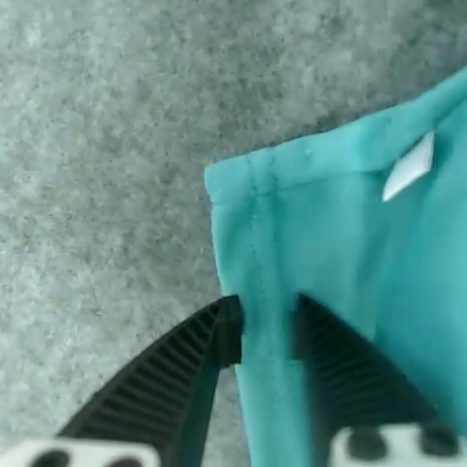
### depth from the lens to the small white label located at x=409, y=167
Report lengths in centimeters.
The small white label located at x=409, y=167 sits about 11.5cm away.

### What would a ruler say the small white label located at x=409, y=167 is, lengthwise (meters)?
About 0.018m.

